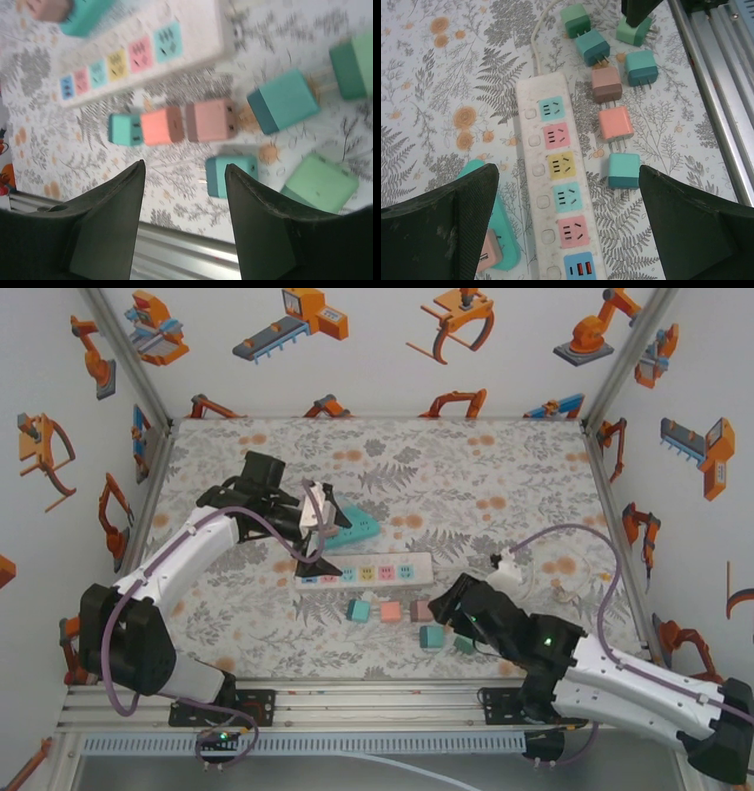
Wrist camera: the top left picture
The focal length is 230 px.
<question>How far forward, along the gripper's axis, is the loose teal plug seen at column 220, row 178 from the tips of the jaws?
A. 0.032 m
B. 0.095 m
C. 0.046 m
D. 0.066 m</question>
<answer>A</answer>
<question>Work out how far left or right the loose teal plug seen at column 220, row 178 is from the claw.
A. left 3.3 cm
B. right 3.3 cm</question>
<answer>B</answer>
